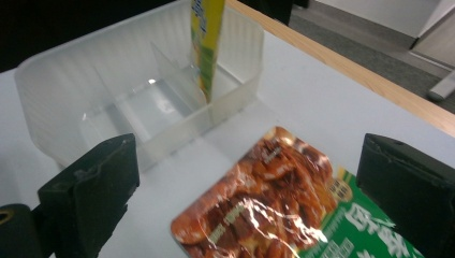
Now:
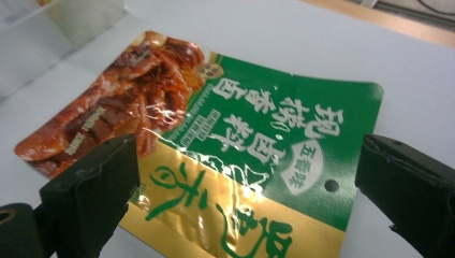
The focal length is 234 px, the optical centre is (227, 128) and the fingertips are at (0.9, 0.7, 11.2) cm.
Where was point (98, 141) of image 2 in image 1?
[237, 239]
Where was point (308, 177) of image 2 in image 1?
out of view
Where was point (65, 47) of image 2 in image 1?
[207, 126]
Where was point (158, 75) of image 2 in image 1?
[291, 183]
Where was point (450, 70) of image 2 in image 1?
out of view
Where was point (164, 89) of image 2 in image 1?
[298, 201]
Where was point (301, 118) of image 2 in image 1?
out of view
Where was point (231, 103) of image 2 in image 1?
[364, 237]
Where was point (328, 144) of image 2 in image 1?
out of view
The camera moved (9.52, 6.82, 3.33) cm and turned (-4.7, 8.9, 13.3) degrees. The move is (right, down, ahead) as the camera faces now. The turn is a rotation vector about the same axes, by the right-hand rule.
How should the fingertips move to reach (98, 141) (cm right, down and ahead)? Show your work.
Match in image 1: (237, 239)
Lens distortion: small
Corrected for the turn = (237, 239) rotated by (4.7, -8.9, -13.3) degrees = (223, 215)
Shift in x = 223 - 98 = 125 px
Pixels from centre = 223 - 227 = -4 px
Depth = (focal length * move right - pixels from centre * move ahead) / shift = (234 * 9.52 - (-4) * 3.33) / 125 = (2227.68 - (-13.32)) / 125 = 2241 / 125 = 17.9 cm
Right of the camera = (x - centre x) * depth / focal length = (98 - 227) * 17.9 / 234 = -9.9 cm
Down from the camera = (y - centre y) * depth / focal length = (141 - 128) * 17.9 / 234 = 1.0 cm
Offset = (right, down, depth) - fingertips = (-9.9, 1.0, 17.9) - (0.9, 0.7, 11.2) = (-10.8, 0.3, 6.7) cm
If I closed now, would that point be between the fingertips? no
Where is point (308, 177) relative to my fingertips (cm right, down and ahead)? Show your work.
Match in image 1: out of view, so can't triangulate
Depth ~ 14.8 cm
Right of the camera = (x - centre x) * depth / focal length = (308 - 227) * 14.8 / 234 = 5.1 cm
Down from the camera = (y - centre y) * depth / focal length = (177 - 128) * 14.8 / 234 = 3.1 cm
Offset = (right, down, depth) - fingertips = (5.1, 3.1, 14.8) - (0.9, 0.7, 11.2) = (4.2, 2.4, 3.6) cm
If I closed now, would that point be between the fingertips? no
